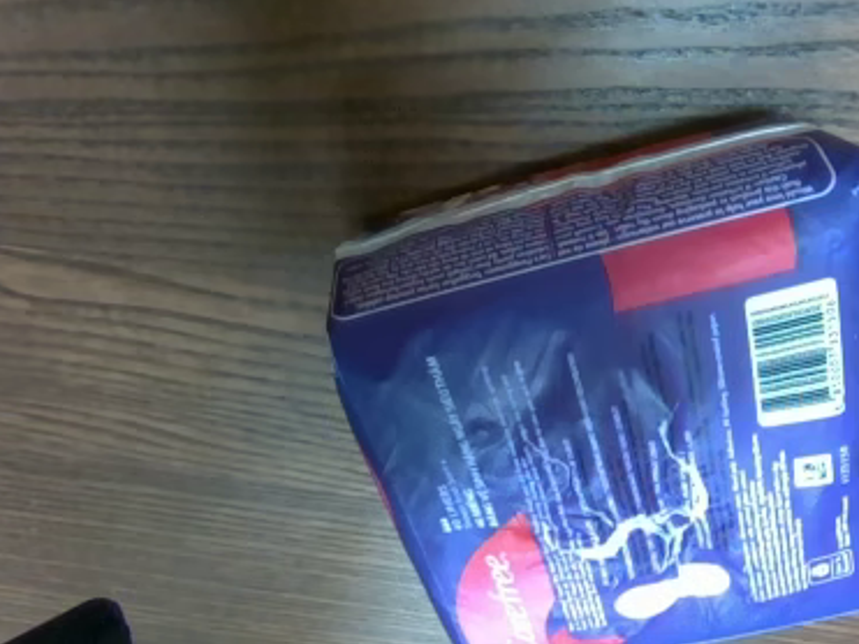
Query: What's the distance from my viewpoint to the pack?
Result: 15.4 cm
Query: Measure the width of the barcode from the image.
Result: 1.9 cm
